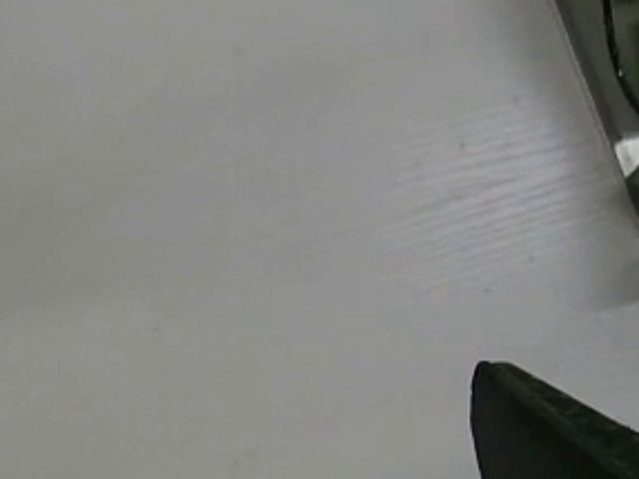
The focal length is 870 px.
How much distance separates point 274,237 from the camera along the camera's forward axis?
0.405 meters

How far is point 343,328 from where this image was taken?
39.8 centimetres

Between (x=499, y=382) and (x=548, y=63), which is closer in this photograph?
(x=499, y=382)

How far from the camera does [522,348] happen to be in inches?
15.68

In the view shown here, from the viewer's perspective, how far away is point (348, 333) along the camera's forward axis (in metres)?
0.398

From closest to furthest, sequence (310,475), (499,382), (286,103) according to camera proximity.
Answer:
(499,382) < (310,475) < (286,103)

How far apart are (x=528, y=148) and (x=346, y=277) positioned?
103mm

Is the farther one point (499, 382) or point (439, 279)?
point (439, 279)

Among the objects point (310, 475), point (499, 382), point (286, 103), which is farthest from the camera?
point (286, 103)

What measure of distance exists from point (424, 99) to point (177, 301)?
0.149 m

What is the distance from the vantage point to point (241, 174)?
41.0 cm

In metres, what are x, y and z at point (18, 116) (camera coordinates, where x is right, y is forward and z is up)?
(-0.146, 0.413, 0.059)

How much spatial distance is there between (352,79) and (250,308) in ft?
0.389

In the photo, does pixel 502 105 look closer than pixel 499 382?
No

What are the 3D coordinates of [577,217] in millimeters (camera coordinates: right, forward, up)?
(116, 409, 10)

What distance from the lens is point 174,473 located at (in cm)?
38.6

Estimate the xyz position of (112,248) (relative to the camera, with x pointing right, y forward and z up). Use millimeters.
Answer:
(-97, 403, -4)

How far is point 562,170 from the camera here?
1.354ft

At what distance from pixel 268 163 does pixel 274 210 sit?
0.023 m

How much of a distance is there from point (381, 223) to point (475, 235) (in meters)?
0.043

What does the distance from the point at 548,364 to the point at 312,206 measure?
0.419 feet

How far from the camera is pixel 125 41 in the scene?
0.421 meters

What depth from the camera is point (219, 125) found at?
41.4 cm
